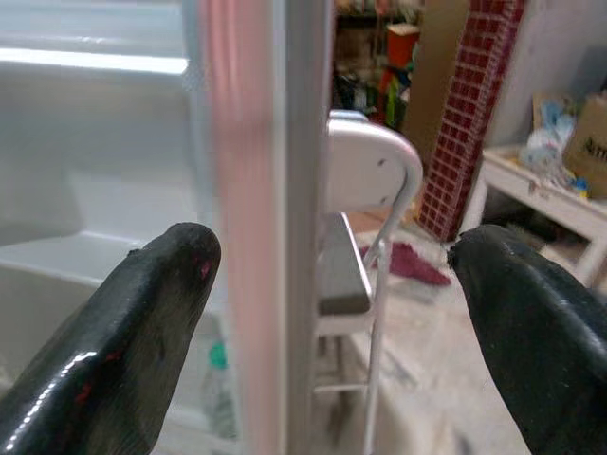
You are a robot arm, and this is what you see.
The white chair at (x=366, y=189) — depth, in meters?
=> The camera is 0.591 m from the white chair at (x=366, y=189).
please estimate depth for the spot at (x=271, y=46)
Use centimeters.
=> Looks like 28.5 cm.
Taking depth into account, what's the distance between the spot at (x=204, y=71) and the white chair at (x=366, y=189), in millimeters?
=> Around 397 mm.
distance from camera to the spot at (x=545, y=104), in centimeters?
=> The camera is 133.3 cm from the spot at (x=545, y=104).
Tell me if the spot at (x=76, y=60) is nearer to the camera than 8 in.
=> no
